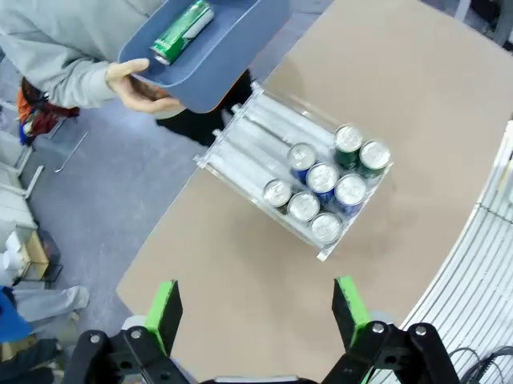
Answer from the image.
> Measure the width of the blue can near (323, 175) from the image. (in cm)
5.0 centimetres
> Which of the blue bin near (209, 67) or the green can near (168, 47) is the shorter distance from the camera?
the blue bin
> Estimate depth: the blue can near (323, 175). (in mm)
472 millimetres
